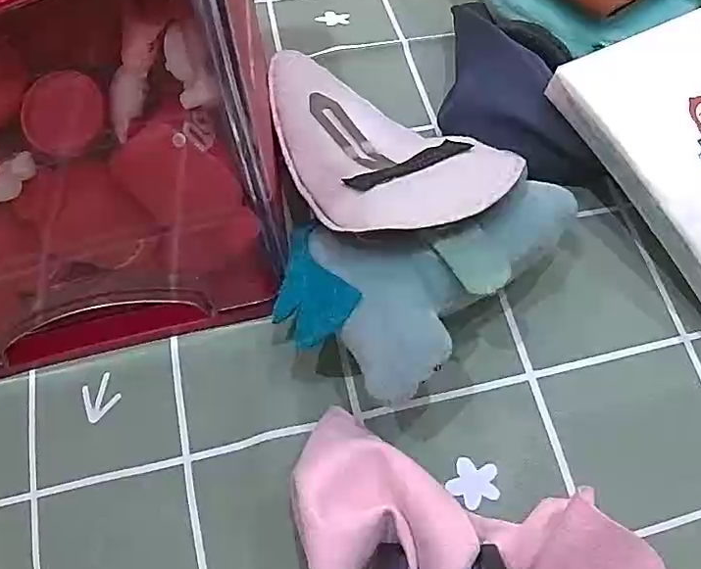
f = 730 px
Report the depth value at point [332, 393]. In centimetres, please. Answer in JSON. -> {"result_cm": 19.5}
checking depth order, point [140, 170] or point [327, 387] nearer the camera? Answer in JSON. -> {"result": "point [140, 170]"}
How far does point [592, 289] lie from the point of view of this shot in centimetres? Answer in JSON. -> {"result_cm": 20.5}
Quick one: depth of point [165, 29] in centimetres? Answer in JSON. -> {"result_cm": 13.8}
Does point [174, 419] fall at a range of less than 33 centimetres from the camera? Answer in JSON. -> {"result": true}
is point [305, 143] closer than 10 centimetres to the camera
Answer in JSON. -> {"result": false}
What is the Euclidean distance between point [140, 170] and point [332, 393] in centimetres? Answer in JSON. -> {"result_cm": 7.7}
